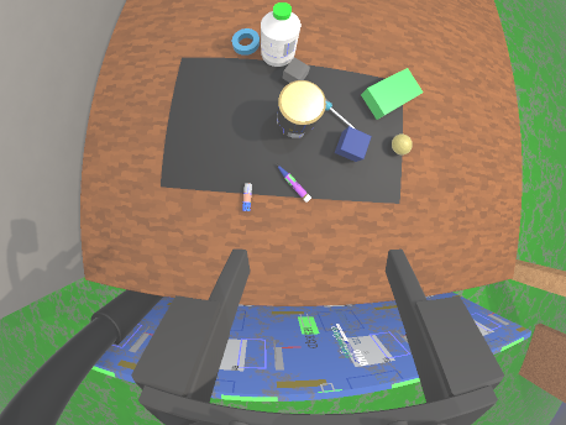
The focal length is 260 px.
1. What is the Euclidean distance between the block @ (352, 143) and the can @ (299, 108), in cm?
12.8 centimetres
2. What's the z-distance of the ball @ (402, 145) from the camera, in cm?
45.1 centimetres
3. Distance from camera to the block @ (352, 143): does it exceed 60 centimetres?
no
